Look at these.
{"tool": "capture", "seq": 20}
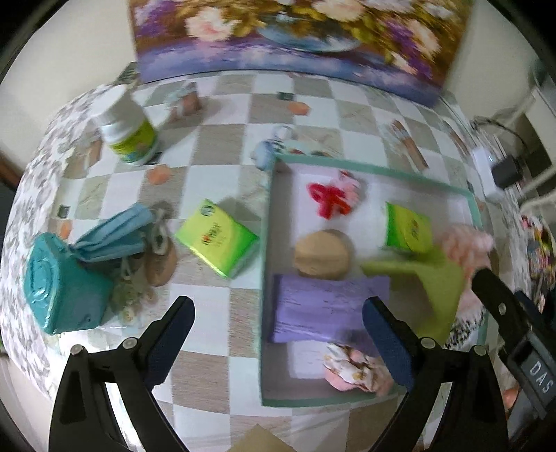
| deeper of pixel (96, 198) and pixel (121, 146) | Pixel (96, 198) |
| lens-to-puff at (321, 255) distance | 189 mm |
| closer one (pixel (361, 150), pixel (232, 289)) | Pixel (232, 289) |
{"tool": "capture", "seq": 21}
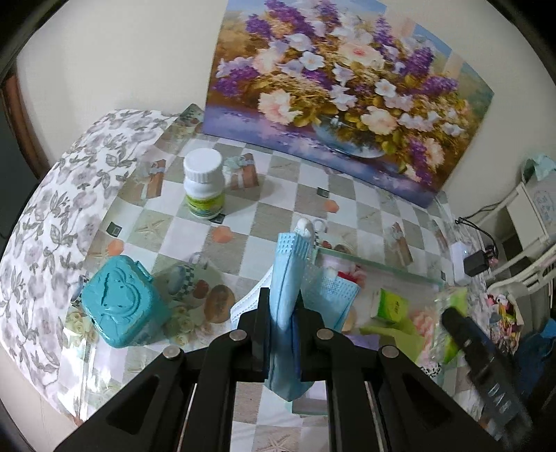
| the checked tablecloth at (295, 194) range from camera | 385 mm |
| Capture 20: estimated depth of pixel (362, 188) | 224 mm |
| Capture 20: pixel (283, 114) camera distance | 252 mm |
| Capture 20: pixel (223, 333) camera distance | 182 mm |
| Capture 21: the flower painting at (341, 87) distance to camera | 314 mm |
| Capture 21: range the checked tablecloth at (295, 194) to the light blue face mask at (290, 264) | 299 mm |
